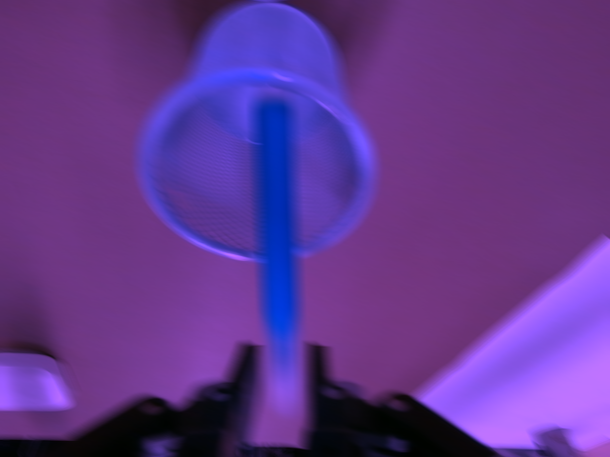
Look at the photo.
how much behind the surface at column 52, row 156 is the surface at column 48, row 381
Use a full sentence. Compared with the surface at column 52, row 156, the surface at column 48, row 381 is farther from the lens by 0.17 m.
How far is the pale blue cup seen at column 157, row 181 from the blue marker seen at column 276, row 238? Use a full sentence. The distance separating the pale blue cup seen at column 157, row 181 and the blue marker seen at column 276, row 238 is roughly 0.05 m.
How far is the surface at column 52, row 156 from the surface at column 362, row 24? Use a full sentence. The surface at column 362, row 24 lies at a distance from the surface at column 52, row 156 of about 0.20 m.
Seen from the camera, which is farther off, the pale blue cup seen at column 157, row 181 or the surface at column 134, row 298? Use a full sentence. As for the pale blue cup seen at column 157, row 181 and the surface at column 134, row 298, the farther away is the surface at column 134, row 298.
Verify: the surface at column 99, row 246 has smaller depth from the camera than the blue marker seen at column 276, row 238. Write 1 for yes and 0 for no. 0
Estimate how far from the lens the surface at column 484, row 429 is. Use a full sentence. Relative to the camera, the surface at column 484, row 429 sits at a depth of 0.69 m.
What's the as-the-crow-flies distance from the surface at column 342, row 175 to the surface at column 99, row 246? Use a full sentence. The surface at column 342, row 175 and the surface at column 99, row 246 are 0.22 m apart.
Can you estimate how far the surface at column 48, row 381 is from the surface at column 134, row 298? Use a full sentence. A straight line from the surface at column 134, row 298 to the surface at column 48, row 381 would be 0.18 m long.
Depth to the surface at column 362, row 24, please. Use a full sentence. The camera's distance to the surface at column 362, row 24 comes out to 0.19 m.
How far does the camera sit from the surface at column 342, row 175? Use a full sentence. The camera's distance to the surface at column 342, row 175 comes out to 0.17 m.
